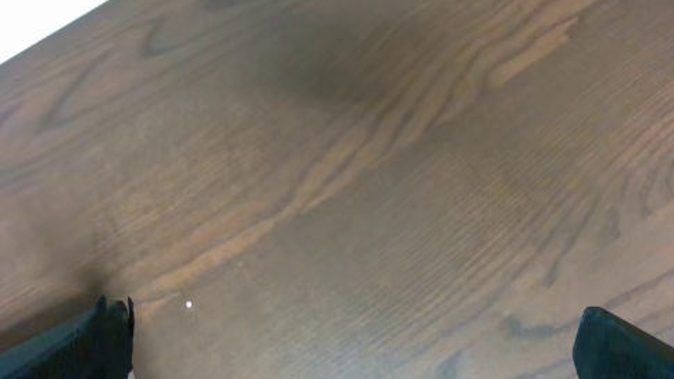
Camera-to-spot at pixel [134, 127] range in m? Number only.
0.486
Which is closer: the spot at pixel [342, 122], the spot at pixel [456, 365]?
spot at pixel [456, 365]
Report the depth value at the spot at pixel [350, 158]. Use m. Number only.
0.446
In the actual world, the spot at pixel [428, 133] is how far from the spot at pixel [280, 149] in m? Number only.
0.150
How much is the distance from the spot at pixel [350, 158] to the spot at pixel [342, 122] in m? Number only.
0.040
